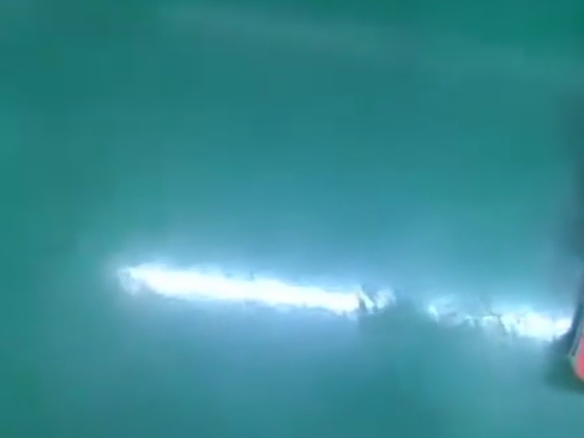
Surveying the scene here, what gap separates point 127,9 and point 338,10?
116mm

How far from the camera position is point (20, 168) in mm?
463

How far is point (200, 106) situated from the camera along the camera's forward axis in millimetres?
480

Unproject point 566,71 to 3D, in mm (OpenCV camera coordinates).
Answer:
(139, -73, 382)

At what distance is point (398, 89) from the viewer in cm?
44.1

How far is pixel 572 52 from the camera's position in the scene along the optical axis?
14.94 inches

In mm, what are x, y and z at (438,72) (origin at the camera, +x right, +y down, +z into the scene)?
(82, -79, 428)

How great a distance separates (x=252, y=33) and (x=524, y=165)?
17.7cm

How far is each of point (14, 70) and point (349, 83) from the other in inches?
7.04

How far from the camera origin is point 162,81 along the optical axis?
1.554 ft

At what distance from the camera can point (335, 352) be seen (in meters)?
0.38

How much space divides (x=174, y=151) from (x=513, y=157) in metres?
0.20

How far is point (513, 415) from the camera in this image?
33.5cm

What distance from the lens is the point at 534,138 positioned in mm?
395

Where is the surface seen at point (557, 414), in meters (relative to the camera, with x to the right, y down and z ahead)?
(0.120, 0.088, 0.331)

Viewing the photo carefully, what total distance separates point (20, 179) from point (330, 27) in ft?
0.63

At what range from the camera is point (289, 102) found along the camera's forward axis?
1.543 feet
